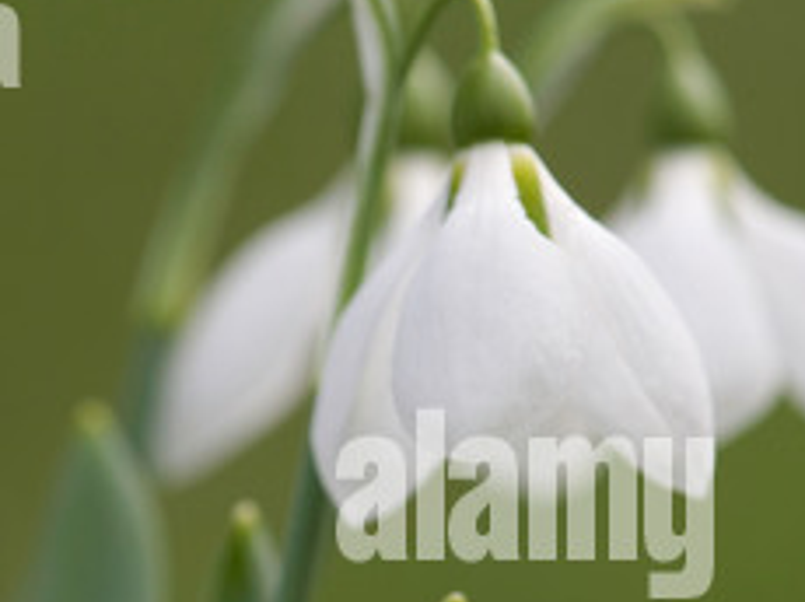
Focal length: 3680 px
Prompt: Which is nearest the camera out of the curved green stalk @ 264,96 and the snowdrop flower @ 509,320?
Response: snowdrop flower

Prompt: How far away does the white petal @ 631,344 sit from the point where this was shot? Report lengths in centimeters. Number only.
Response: 26

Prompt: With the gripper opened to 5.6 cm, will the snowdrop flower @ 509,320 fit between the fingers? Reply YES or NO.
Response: YES.

